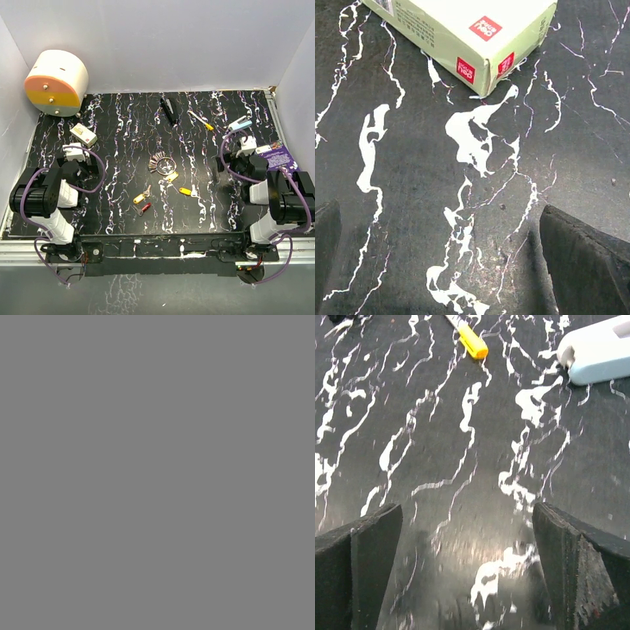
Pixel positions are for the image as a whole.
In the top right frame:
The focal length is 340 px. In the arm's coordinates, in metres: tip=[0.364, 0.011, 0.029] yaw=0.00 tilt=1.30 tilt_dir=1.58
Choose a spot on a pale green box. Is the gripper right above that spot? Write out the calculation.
Pale green box: at (454, 10)
Where the gripper would land: (436, 221)
Error right in the picture ~ 0.008 m
Error up in the picture ~ 0.099 m
Picture right, in the arm's axes = (cos(yaw), sin(yaw)) = (cos(0.00), sin(0.00)) = (1.000, 0.000)
Picture up, in the arm's axes = (-sin(yaw), cos(yaw)) = (0.000, 1.000)
Move = error right * picture right + error up * picture up = 0.008 * (1.000, 0.000) + 0.099 * (0.000, 1.000) = (0.008, 0.099) m
Goal = tip + move = (0.364, 0.011) + (0.008, 0.099) = (0.372, 0.110) m
Distance to move = sqrt(0.008**2 + 0.099**2) = 0.099 m
Lined up (within 0.02 m)? 0.099 >= 0.02, so no
